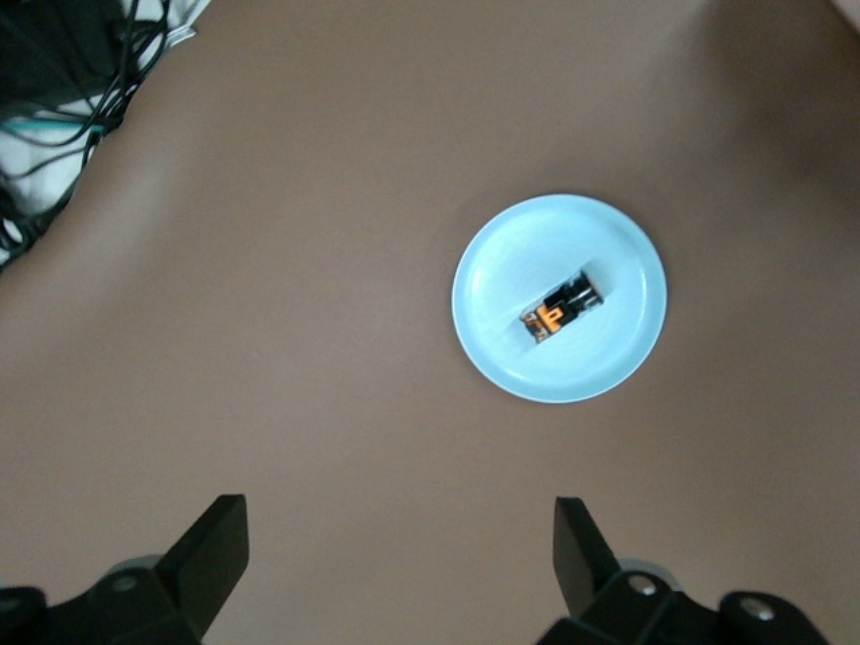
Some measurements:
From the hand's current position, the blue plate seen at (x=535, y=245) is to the right.
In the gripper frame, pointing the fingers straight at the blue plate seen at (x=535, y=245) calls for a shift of 10.0cm right and 11.0cm up.
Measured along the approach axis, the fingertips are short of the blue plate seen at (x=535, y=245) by 31.4cm.
